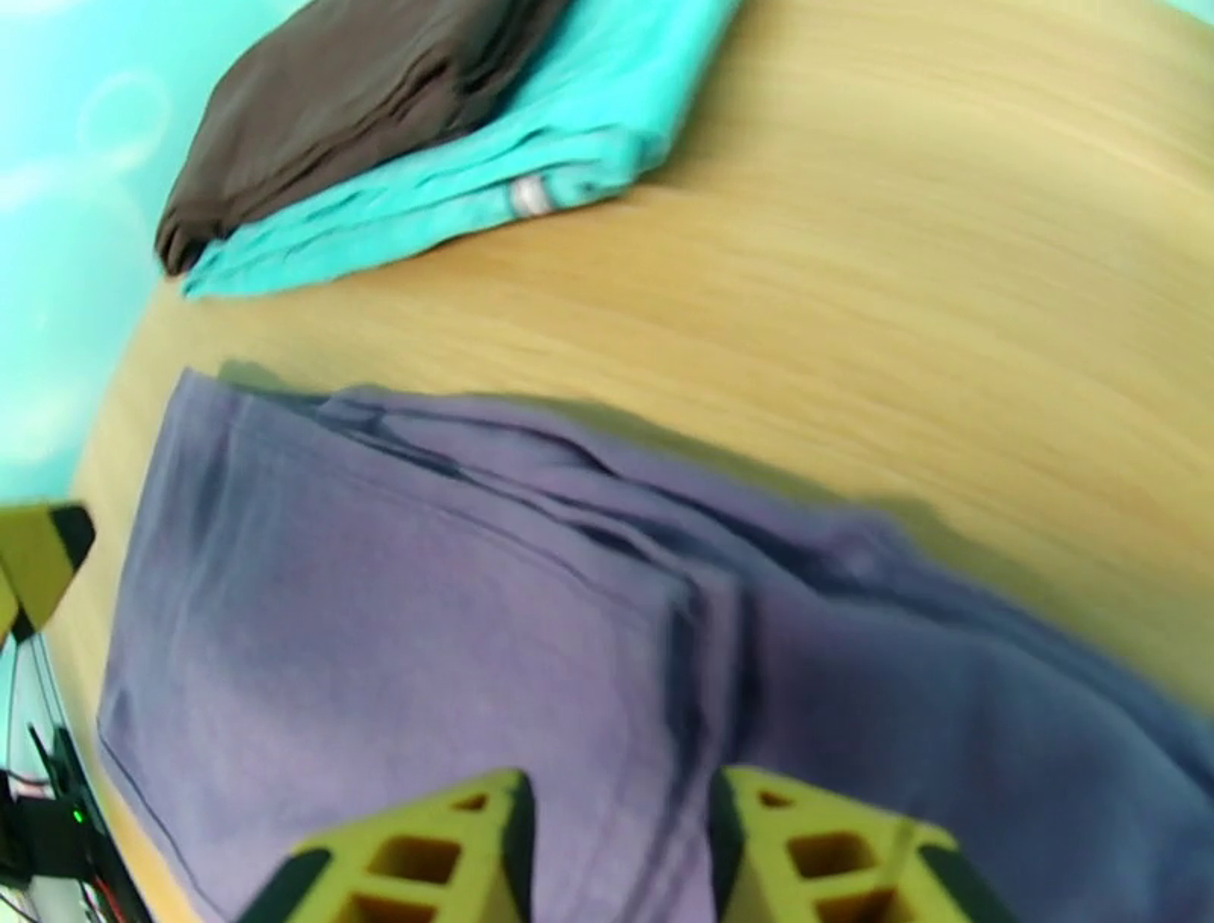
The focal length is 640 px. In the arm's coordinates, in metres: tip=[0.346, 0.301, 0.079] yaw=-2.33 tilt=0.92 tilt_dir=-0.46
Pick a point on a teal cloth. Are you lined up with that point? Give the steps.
Teal cloth: at (597, 113)
Where the gripper would land if it went straight down: (725, 766)
Gap right in the picture ≈ -0.016 m
Gap up in the picture ≈ 0.183 m
Picture right, in the arm's axes = (cos(yaw), sin(yaw)) = (cos(-2.33), sin(-2.33)) = (-0.688, -0.725)
Picture up, in the arm's axes = (-sin(yaw), cos(yaw)) = (0.725, -0.688)
Move = gap right × picture right + gap up × picture up = -0.016 × (-0.688, -0.725) + 0.183 × (0.725, -0.688) = (0.144, -0.114) m
New position = tip + move = (0.346, 0.301) + (0.144, -0.114) = (0.490, 0.187) m
Distance to move = √(0.144² + (-0.114)²) = 0.184 m
Lined up (within 0.02 m)? 0.184 ≥ 0.02, so no
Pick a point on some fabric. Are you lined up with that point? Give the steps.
Fabric: at (386, 597)
Where the gripper would land if it went straight down: (725, 766)
Gap right in the picture ≈ -0.103 m
Gap up in the picture ≈ 0.047 m
Picture right, in the arm's axes = (cos(yaw), sin(yaw)) = (cos(-2.33), sin(-2.33)) = (-0.688, -0.725)
Picture up, in the arm's axes = (-sin(yaw), cos(yaw)) = (0.725, -0.688)
Move = gap right × picture right + gap up × picture up = -0.103 × (-0.688, -0.725) + 0.047 × (0.725, -0.688) = (0.105, 0.042) m
New position = tip + move = (0.346, 0.301) + (0.105, 0.042) = (0.451, 0.343) m
Distance to move = √(0.105² + 0.042²) = 0.113 m
Lined up (within 0.02 m)? 0.113 ≥ 0.02, so no
